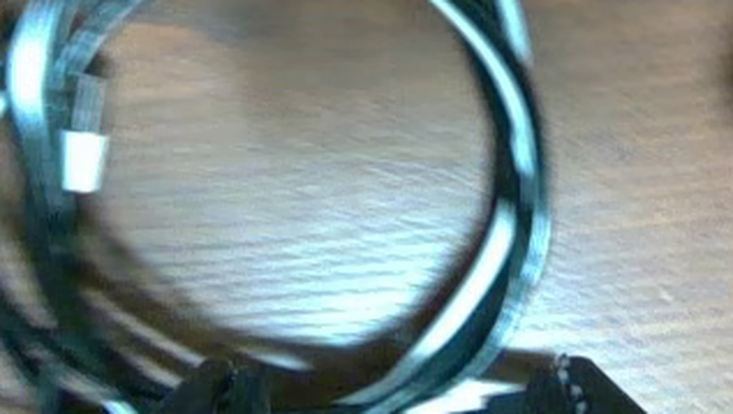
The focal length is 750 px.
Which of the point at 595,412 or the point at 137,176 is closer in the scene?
the point at 595,412

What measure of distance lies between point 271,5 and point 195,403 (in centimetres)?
10.9

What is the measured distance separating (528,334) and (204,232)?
3.20 inches

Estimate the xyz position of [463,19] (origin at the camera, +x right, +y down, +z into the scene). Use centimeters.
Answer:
(2.1, -4.1, 16.1)

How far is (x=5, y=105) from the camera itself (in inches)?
6.81

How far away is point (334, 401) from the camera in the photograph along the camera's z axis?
188mm

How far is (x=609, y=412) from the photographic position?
7.8 centimetres

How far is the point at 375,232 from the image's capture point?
18.0 cm

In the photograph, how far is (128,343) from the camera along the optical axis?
0.610ft

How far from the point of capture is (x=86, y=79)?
171 millimetres

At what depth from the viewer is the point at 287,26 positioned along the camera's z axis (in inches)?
6.67

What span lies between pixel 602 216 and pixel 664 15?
4.9 cm

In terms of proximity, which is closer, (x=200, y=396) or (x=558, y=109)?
(x=200, y=396)

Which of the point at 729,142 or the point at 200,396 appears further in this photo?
the point at 729,142

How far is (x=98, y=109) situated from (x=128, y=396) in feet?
0.223

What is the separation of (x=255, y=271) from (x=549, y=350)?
7.4 centimetres

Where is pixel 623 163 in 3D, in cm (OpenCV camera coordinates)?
(6.1, -1.0, 17.5)

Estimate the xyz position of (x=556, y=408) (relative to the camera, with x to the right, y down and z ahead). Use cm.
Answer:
(2.3, 2.4, 9.3)

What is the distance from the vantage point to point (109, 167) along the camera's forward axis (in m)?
0.177

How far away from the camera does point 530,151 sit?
0.171m

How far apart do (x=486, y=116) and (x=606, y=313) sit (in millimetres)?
57
